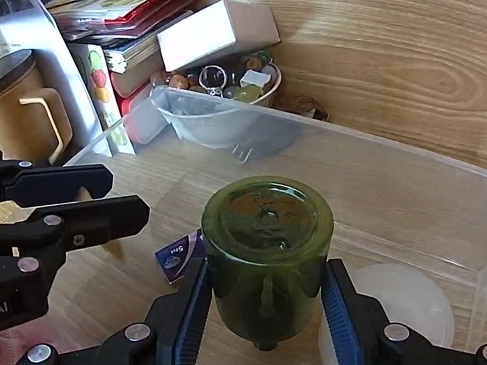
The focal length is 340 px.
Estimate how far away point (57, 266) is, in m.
0.10
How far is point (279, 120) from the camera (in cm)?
18.8
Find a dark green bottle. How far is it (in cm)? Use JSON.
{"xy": [266, 255], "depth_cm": 9.5}
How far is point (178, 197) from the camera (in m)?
0.25
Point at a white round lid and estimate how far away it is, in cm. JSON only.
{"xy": [394, 304], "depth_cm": 14.1}
